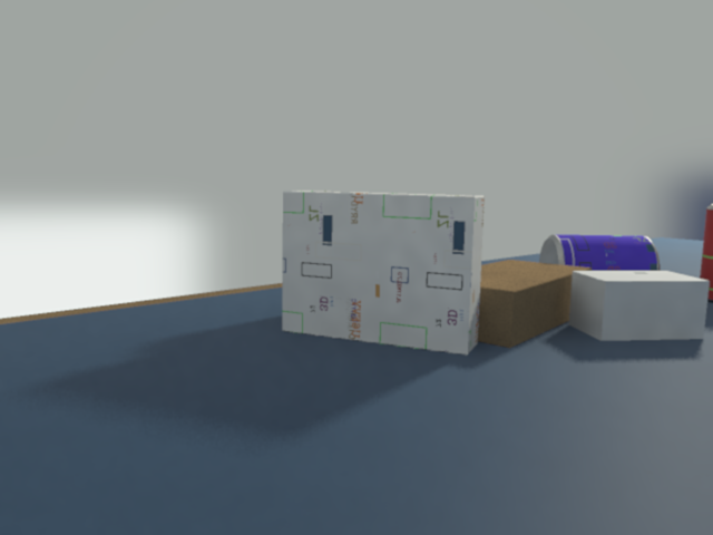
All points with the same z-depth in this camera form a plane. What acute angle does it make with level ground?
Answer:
82°
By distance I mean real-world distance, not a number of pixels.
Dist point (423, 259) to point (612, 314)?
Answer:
17.6 cm
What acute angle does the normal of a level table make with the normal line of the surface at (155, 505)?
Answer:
0°
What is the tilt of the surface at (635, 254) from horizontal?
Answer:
57°
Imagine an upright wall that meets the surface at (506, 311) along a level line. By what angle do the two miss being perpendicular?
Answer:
89°
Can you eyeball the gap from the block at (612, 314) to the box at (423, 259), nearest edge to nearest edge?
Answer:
11.0 cm
